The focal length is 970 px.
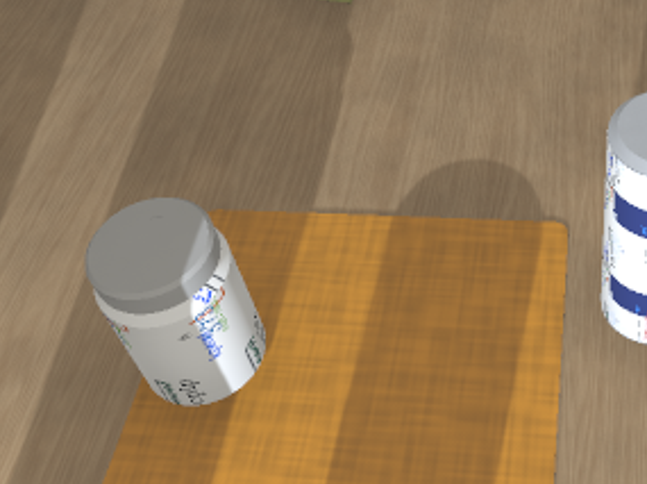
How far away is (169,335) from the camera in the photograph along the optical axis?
0.454 metres

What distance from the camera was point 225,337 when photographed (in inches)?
18.64

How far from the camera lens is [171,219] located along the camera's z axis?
1.506 feet

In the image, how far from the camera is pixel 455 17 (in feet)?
2.184

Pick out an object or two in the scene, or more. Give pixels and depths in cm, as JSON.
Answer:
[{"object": "jar", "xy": [175, 301], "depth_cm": 44.2}]

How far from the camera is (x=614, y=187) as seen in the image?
0.408 metres

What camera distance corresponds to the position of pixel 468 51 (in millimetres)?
641

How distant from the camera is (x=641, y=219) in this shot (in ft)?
1.326
